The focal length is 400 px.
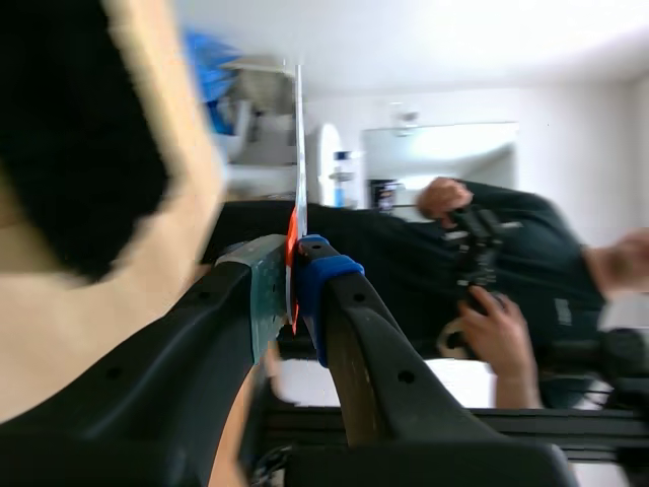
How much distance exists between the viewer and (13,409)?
0.695 ft

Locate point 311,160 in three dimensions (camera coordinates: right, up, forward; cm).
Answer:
(-9.7, 40.8, 202.1)

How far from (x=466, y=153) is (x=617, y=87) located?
804mm

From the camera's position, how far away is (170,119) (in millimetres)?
392

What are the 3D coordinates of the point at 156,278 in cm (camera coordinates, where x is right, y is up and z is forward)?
(-16.0, -3.5, 36.3)

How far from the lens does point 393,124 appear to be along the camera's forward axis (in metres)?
2.263

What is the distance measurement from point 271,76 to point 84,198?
190.8cm

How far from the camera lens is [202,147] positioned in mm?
468

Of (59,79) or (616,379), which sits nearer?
(59,79)

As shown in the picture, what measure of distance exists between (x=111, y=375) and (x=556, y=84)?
247.5 cm

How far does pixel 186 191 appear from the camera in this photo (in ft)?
1.397

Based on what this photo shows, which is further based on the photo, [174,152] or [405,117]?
[405,117]

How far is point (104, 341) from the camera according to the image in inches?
11.42

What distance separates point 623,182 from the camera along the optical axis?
2065 millimetres

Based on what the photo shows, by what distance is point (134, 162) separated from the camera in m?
0.142

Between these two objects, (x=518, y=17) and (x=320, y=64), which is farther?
(x=320, y=64)

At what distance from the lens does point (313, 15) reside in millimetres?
1545

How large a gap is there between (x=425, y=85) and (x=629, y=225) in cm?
131.4

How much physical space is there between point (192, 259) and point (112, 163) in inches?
12.69

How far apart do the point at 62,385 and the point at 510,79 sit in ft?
7.454

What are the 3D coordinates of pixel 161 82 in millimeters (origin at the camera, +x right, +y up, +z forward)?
(-161, 151, 375)

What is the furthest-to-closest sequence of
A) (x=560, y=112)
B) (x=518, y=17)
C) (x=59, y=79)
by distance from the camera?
(x=560, y=112) > (x=518, y=17) > (x=59, y=79)

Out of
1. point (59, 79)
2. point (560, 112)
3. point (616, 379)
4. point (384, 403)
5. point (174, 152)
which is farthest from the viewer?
point (560, 112)
